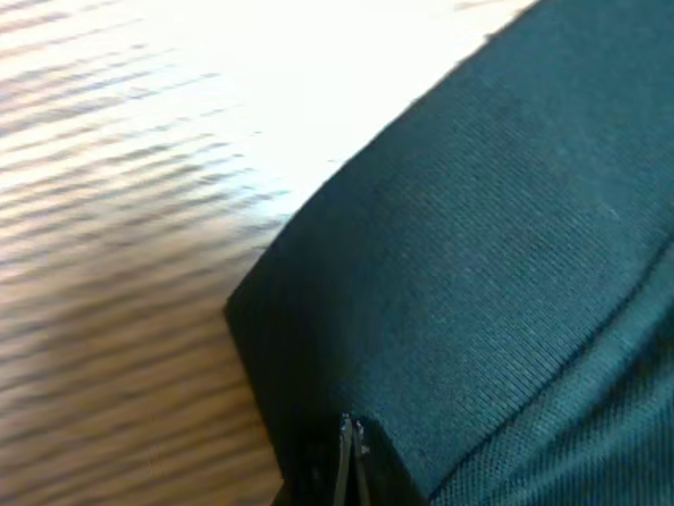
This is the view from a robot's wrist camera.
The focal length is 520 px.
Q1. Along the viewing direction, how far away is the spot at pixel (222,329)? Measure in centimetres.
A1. 10

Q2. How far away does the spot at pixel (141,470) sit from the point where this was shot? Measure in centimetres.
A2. 10

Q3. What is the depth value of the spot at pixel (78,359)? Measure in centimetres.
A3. 10

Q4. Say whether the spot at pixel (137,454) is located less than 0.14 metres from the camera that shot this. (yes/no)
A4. yes

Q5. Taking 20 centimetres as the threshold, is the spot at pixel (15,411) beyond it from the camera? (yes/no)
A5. no

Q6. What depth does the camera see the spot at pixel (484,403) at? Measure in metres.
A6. 0.10

